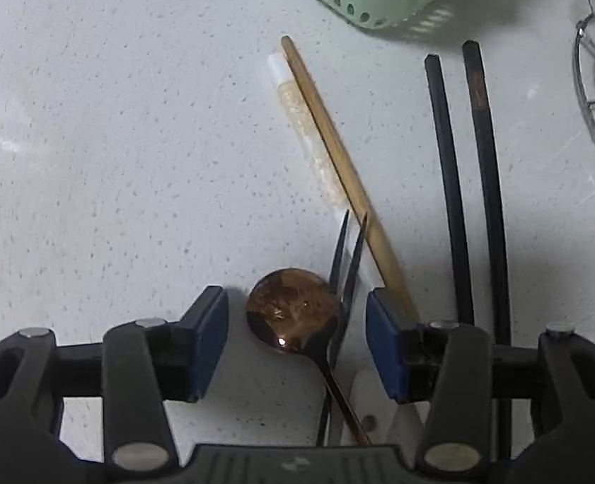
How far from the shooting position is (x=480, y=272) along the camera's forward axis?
0.668 ft

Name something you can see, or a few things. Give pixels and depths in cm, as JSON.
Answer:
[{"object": "speckled white tabletop", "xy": [17, 129], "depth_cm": 18.5}, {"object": "black two-tined fork", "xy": [354, 270], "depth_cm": 19.2}, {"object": "small copper-coloured metal spoon", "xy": [293, 310], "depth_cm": 18.4}]

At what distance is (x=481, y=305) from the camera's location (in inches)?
7.86

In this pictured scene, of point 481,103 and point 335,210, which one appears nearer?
point 335,210

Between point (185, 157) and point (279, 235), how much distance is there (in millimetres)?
46

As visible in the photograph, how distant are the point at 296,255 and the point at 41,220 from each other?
0.094 m

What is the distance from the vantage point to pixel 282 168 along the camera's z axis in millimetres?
201

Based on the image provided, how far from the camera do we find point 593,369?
0.270ft

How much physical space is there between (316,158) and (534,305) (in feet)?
0.354

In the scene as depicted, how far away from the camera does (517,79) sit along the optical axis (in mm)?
240

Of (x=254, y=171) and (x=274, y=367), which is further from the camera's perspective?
(x=254, y=171)

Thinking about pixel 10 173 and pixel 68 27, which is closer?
pixel 10 173

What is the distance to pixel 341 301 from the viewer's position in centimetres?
18.8

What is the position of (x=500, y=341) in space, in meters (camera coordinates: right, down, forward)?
(0.078, 0.040, 0.195)

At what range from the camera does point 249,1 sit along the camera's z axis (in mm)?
223

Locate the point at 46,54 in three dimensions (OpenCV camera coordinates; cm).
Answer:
(-10.6, -7.6, 19.6)

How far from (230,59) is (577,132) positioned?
17.3 cm

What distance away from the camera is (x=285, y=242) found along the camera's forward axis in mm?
193
